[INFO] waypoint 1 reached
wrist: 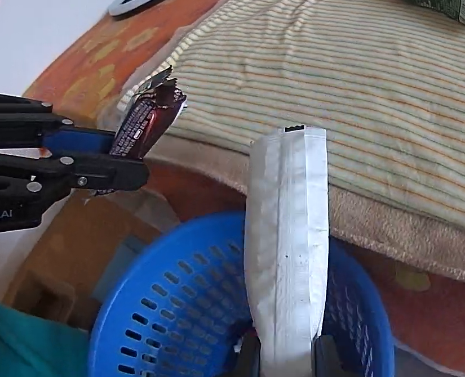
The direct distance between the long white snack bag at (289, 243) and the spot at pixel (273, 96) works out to 17.6 cm.
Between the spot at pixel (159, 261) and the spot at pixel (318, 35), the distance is 26.3 cm.
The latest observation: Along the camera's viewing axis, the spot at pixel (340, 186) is 20.2 cm out.
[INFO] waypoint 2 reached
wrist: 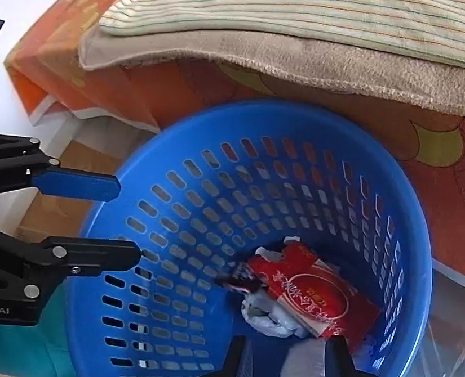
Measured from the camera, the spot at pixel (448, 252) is 23.1 cm away.
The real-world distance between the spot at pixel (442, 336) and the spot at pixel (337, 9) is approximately 35.6 cm.
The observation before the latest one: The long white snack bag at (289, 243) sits 12.7 cm from the camera.
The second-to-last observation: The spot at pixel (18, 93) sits 71.5 cm from the camera.
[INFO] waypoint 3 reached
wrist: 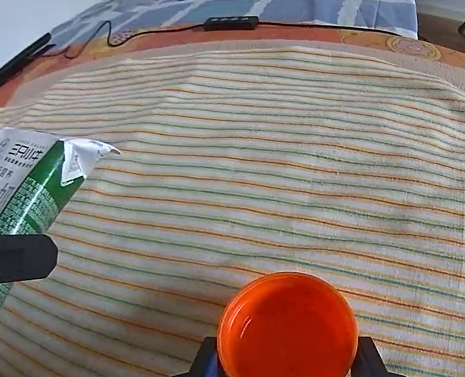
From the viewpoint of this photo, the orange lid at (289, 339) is 11.0 cm away.
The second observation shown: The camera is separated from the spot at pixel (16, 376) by 32.2 cm.
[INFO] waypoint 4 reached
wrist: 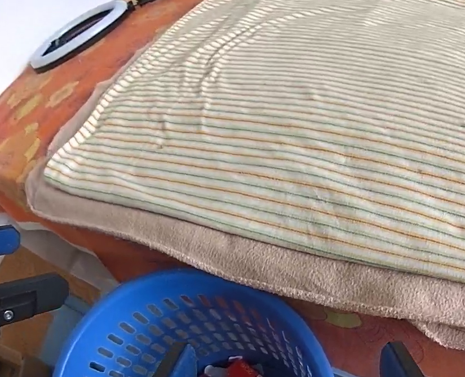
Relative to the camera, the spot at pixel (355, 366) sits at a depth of 26.9 cm.
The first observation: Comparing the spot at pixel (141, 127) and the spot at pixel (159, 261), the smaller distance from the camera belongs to the spot at pixel (141, 127).
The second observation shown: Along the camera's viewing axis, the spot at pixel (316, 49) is 17.6 cm out.
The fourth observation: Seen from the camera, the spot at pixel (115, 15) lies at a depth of 64.9 cm.
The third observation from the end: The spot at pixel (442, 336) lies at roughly 31.7 cm from the camera.
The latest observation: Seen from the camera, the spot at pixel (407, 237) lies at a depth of 19.2 cm.
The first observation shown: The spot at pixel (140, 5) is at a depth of 63.0 cm.
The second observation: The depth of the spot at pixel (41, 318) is 35.6 cm.
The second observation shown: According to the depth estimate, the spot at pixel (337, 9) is 18.4 cm from the camera.
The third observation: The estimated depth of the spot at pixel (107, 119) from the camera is 26.6 cm.
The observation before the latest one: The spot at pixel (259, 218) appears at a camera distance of 16.9 cm.
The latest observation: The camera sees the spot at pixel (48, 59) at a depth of 62.4 cm.
